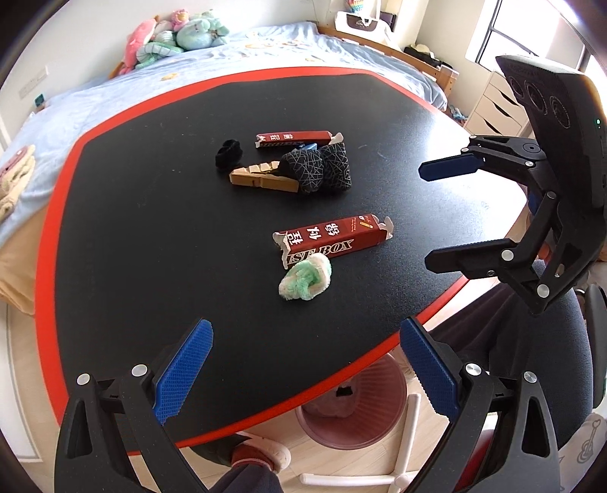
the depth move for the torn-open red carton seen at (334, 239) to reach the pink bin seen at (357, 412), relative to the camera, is farther
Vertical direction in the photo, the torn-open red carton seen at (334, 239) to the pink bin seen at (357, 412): down.
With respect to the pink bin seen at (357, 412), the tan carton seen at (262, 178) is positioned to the left in the frame.
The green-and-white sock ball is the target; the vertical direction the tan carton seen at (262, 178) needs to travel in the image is down.
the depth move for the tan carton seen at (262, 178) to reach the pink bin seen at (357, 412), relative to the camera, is farther
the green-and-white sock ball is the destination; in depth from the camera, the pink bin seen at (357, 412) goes closer
